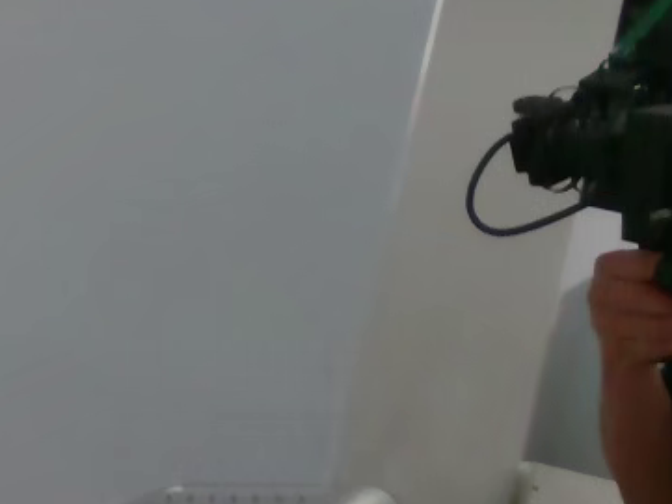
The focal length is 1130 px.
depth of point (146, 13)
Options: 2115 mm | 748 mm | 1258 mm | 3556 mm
748 mm
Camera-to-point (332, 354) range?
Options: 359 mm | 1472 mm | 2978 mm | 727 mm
727 mm
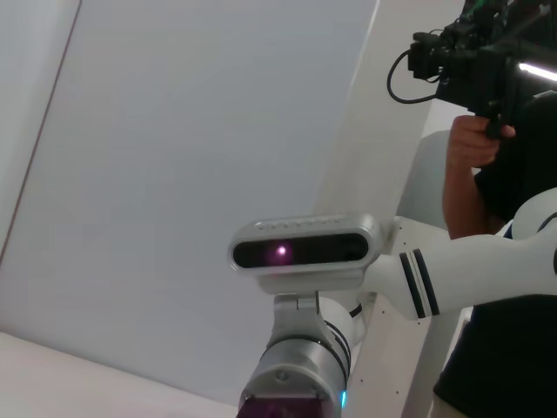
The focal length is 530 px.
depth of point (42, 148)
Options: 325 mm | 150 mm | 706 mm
706 mm
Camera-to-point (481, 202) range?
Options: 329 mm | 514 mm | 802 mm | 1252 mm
802 mm
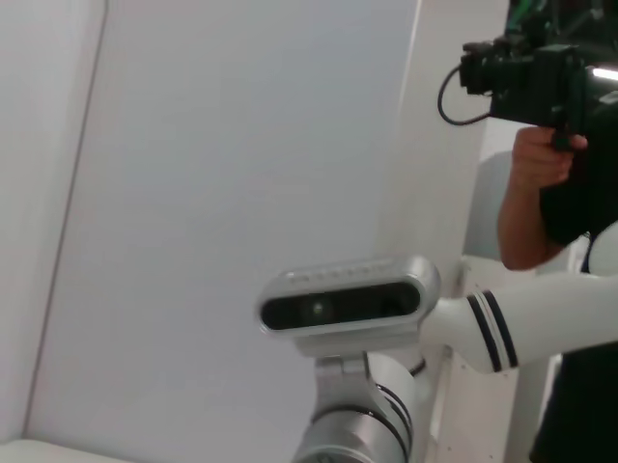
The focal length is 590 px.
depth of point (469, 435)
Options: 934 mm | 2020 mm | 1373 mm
1373 mm
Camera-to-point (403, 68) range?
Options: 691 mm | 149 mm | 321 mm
691 mm
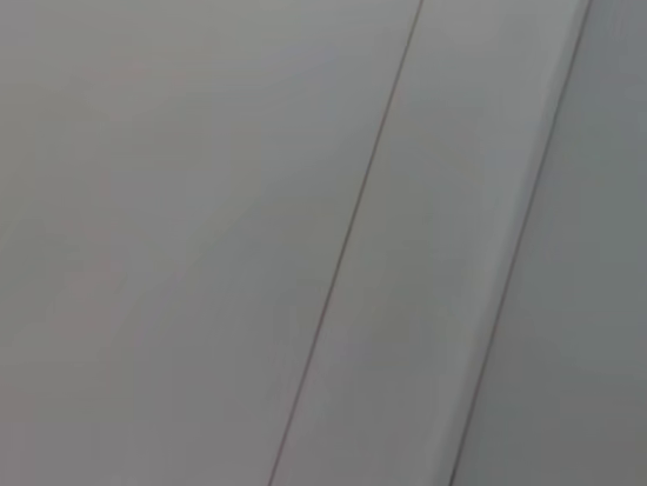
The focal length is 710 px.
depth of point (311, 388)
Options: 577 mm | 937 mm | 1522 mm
577 mm
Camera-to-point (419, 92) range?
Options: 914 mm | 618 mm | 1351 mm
618 mm
